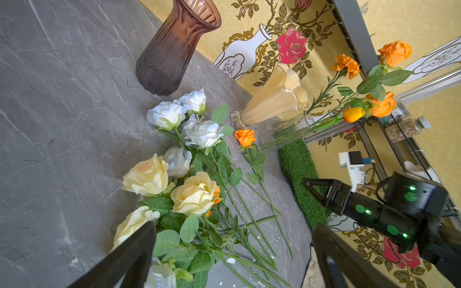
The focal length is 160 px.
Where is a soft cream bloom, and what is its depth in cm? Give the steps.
Pixel: (146, 179)
Endpoints: (135, 165), (160, 193)
Size in the image = sqrt((160 - 135)**2 + (193 - 165)**2) = 38 px
Real size ~ 5.7 cm
Distance = focal length * real size / size in the image = 160 * 5.7 / 38 = 24.0 cm
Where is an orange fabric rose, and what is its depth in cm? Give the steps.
Pixel: (245, 137)
Endpoints: (243, 129), (247, 146)
Size in the image = sqrt((247 - 243)**2 + (146 - 129)**2) = 17 px
Real size ~ 5.5 cm
Distance = focal length * real size / size in the image = 160 * 5.5 / 17 = 51.8 cm
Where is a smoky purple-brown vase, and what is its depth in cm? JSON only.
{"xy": [194, 18], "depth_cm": 26.7}
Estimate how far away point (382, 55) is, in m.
0.46
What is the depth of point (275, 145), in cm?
60.2
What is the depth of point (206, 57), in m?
0.61
